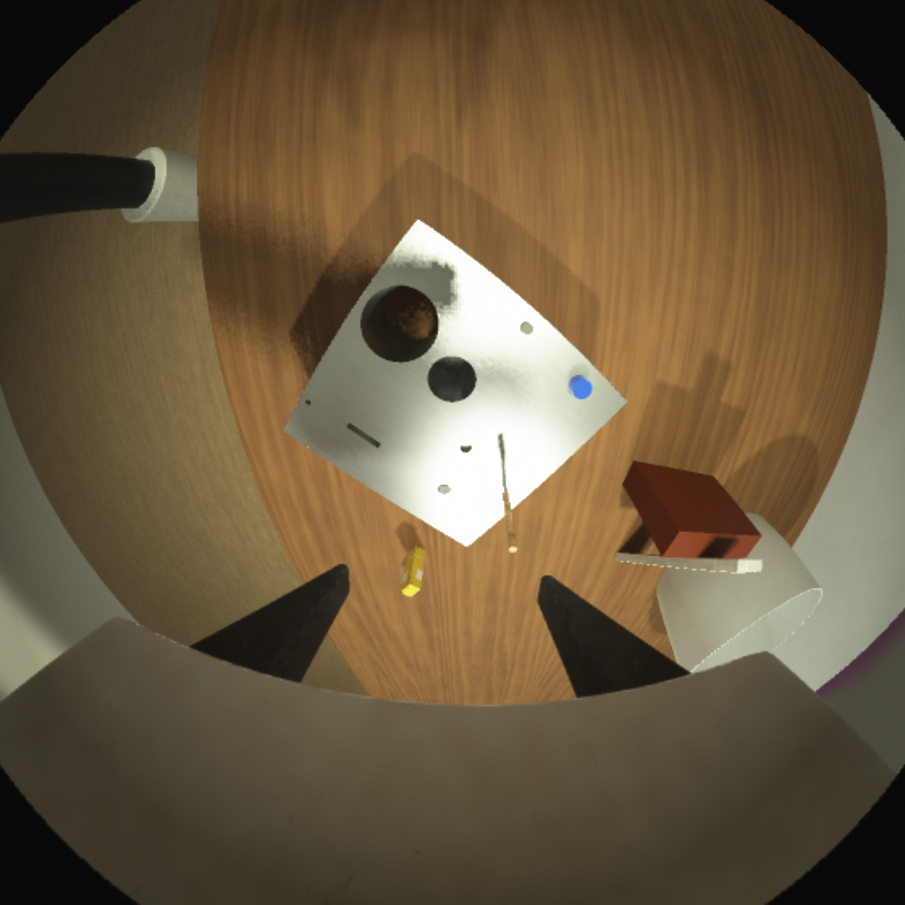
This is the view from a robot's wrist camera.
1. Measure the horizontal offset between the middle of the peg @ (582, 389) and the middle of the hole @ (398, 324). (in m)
0.130 metres
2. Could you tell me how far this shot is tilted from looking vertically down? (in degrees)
31°
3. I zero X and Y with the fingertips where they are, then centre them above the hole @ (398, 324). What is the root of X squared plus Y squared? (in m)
0.072 metres
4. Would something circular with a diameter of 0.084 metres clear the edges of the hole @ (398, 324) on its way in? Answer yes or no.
No
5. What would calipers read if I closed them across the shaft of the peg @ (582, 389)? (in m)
0.015 metres
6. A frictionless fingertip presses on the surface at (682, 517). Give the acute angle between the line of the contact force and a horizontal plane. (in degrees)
0°
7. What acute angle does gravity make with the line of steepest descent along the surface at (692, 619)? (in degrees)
1°
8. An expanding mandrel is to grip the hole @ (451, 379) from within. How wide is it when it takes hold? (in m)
0.034 metres
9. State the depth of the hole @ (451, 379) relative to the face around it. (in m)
0.067 metres
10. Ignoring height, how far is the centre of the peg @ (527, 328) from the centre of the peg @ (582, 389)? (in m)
0.056 metres
